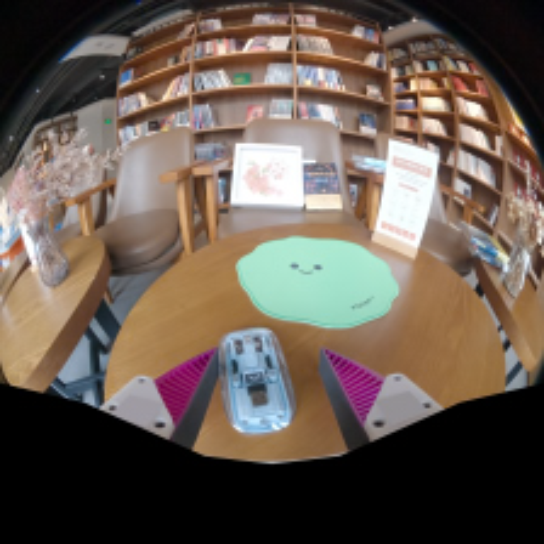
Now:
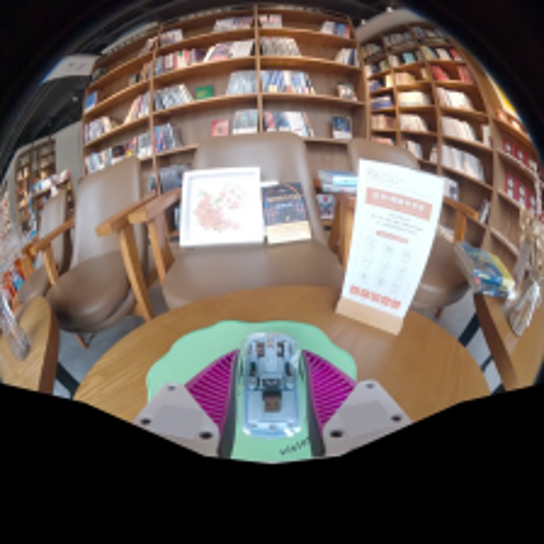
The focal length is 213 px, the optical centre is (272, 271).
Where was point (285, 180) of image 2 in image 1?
[321, 160]
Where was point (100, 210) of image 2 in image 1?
[147, 170]
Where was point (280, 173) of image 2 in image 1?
[318, 154]
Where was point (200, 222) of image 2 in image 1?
[248, 186]
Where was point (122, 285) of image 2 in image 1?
[173, 231]
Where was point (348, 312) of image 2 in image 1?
[379, 241]
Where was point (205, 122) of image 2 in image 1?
[241, 106]
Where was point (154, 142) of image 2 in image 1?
[192, 119]
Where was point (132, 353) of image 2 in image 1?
[215, 254]
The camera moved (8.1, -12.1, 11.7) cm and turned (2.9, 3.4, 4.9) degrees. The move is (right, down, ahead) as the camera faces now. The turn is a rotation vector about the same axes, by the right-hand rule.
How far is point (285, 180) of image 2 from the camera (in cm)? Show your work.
Same point in image 1: (321, 160)
Lens distortion: too large to triangulate
Depth by eye ≈ 77.6 cm
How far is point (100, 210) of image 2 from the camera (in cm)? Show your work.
Same point in image 1: (147, 170)
Lens distortion: too large to triangulate
Depth by eye ≈ 70.8 cm
